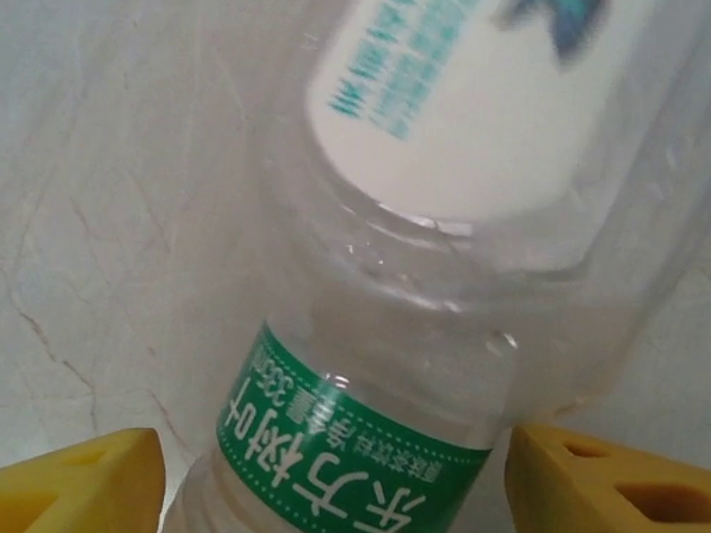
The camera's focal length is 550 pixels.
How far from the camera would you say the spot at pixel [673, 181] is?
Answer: 108 millimeters
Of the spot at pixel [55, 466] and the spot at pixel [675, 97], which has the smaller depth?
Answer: The spot at pixel [55, 466]
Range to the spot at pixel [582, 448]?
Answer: 83 millimeters
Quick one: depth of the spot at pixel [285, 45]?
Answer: 128 millimeters
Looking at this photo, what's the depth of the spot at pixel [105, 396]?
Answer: 124 millimeters
